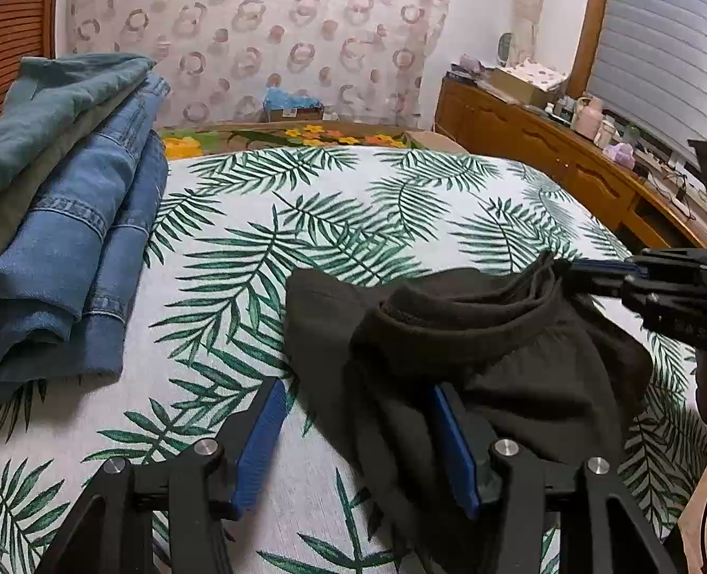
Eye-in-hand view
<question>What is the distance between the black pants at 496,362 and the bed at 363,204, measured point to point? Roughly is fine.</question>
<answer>18 cm</answer>
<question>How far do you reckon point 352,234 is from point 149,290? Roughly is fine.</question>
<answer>14 cm</answer>
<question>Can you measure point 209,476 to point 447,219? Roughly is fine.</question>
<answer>26 cm</answer>
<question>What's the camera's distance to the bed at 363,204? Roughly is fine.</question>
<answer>26 cm</answer>
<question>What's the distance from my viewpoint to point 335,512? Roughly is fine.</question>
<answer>10 cm</answer>
